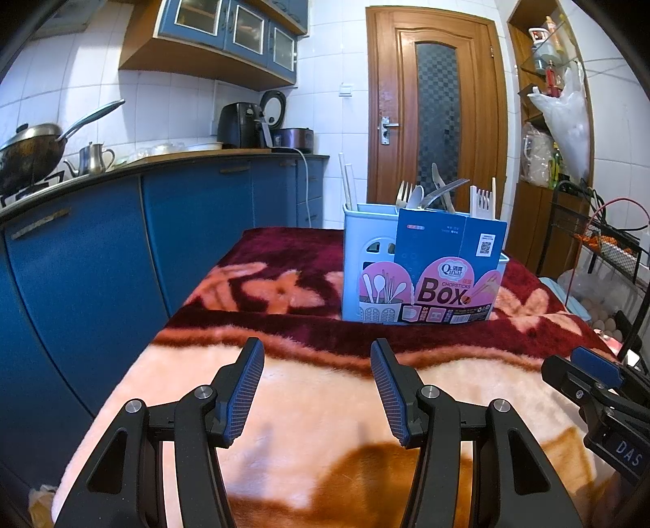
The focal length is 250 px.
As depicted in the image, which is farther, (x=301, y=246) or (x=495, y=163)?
(x=495, y=163)

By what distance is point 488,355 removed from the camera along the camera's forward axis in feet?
0.634

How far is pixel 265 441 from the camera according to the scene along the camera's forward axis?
0.440 ft

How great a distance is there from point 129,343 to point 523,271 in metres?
0.927

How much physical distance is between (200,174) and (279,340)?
0.642 m

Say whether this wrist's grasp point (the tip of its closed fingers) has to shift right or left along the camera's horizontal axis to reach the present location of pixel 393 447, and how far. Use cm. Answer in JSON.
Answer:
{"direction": "right", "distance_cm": 4.7}

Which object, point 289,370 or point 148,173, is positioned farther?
point 148,173

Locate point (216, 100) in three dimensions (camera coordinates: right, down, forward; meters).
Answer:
(-0.600, -1.030, 1.097)

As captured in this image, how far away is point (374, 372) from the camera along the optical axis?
0.111 m

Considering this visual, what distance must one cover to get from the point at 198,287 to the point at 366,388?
0.259 m

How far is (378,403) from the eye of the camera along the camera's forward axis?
162mm

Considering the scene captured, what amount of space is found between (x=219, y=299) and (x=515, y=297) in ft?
1.414

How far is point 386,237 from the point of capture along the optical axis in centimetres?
21.8

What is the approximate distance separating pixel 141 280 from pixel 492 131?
69.85 inches

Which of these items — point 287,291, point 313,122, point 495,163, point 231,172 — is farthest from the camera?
point 313,122

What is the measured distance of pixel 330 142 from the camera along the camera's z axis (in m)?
1.441

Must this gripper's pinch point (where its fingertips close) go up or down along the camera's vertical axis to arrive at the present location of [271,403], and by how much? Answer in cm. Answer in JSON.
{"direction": "down", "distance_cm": 5.6}

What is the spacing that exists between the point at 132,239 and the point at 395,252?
23.44 inches

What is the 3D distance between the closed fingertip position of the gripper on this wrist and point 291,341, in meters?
0.101

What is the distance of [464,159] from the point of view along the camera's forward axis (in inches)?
46.26

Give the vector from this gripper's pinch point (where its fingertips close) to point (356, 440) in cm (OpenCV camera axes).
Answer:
(2.4, 7.0, 0.6)

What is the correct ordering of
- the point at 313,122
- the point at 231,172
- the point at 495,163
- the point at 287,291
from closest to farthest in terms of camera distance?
the point at 287,291, the point at 231,172, the point at 495,163, the point at 313,122

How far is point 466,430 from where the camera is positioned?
0.201 feet

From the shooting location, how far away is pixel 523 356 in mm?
183

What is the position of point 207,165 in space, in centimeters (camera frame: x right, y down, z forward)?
(-34.4, -34.5, 65.8)

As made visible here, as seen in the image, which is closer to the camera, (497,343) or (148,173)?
(497,343)

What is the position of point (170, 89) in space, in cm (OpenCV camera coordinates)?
(-73.7, -93.0, 80.2)
